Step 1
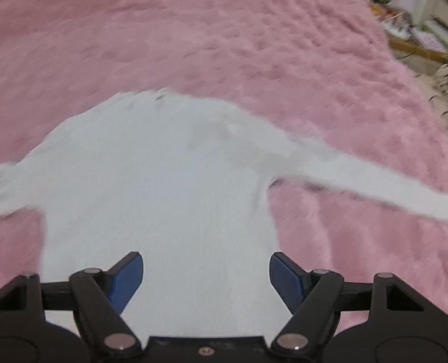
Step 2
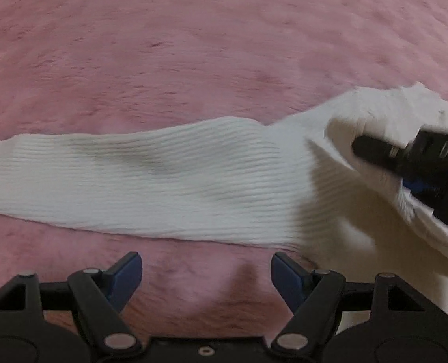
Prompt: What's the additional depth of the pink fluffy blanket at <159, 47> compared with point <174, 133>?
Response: Approx. 10 cm

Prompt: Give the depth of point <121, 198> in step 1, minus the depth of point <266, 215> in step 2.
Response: 18 cm

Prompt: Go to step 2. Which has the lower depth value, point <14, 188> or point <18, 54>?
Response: Point <14, 188>

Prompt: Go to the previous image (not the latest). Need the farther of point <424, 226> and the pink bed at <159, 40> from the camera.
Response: The pink bed at <159, 40>

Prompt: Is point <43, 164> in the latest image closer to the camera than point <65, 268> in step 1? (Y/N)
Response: Y

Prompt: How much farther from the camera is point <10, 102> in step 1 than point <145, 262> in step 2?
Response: 33 cm

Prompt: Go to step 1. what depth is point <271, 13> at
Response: Approx. 91 cm

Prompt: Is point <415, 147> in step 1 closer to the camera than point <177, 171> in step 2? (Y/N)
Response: N

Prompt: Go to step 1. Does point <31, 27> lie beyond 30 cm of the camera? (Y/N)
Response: Y

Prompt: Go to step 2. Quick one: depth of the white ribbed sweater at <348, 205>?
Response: Approx. 23 cm

